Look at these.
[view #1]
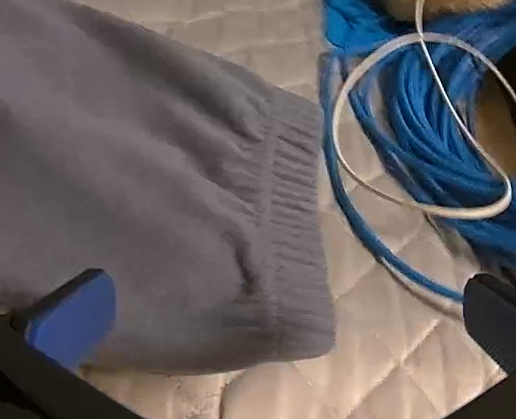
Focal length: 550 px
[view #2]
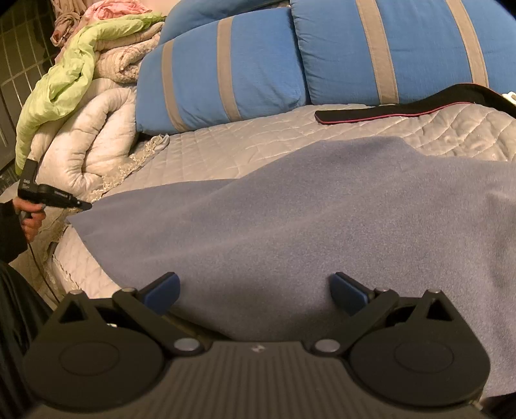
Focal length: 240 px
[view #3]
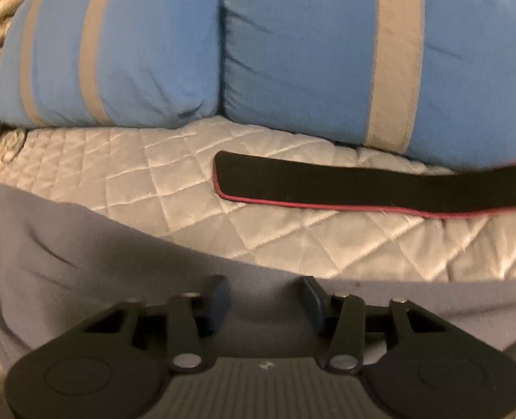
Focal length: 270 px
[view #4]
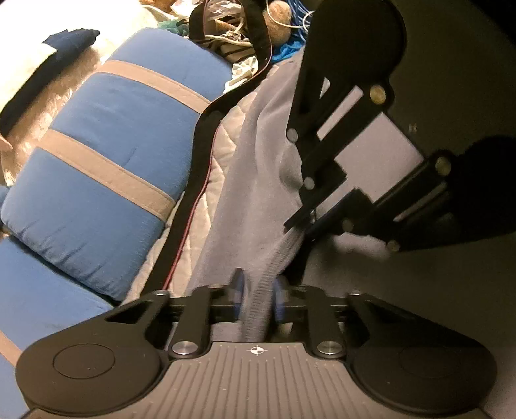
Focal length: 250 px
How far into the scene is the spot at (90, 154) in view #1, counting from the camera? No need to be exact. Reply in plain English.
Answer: Looks like 241 millimetres.
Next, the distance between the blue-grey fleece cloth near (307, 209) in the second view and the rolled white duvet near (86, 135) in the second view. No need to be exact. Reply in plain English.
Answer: approx 744 millimetres
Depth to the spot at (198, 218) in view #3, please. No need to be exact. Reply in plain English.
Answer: Its depth is about 209 millimetres.
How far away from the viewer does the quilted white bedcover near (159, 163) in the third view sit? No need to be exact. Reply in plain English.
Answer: 257 millimetres or so.
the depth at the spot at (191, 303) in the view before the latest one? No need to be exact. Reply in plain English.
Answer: About 92 millimetres.
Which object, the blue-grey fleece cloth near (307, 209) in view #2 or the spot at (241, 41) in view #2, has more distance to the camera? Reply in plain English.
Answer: I'd go with the spot at (241, 41) in view #2.
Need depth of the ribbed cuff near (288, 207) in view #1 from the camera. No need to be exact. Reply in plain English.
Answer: 254 millimetres from the camera.
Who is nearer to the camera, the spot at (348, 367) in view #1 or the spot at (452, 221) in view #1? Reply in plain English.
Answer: It looks like the spot at (348, 367) in view #1 is nearer.
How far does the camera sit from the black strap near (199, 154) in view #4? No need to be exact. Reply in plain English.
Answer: 414 millimetres.
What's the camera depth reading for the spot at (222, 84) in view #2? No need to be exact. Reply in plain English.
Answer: The spot at (222, 84) in view #2 sits about 566 millimetres away.
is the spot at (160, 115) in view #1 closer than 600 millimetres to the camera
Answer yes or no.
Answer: yes
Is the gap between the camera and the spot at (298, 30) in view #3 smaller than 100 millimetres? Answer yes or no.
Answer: no
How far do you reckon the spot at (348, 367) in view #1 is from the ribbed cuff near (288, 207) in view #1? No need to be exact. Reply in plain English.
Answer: I get 80 millimetres.
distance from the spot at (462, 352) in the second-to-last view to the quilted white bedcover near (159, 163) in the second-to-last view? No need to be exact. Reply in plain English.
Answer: Around 274 millimetres.
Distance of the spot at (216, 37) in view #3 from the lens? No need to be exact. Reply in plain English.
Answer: Its depth is about 272 millimetres.
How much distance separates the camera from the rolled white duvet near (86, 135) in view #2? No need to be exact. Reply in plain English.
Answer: I'd say 588 millimetres.
